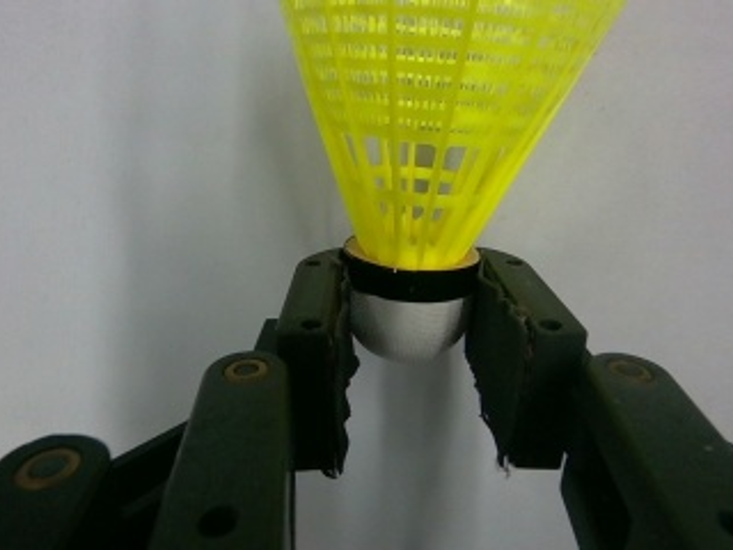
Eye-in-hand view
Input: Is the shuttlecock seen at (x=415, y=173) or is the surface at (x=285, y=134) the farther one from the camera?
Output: the surface at (x=285, y=134)
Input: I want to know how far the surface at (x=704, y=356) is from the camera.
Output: ~12.1 centimeters
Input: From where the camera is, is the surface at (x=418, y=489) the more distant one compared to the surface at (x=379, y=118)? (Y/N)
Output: Y
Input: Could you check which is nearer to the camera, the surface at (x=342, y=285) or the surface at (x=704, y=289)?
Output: the surface at (x=342, y=285)
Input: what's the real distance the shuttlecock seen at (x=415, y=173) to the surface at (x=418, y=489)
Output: ~9.1 centimeters
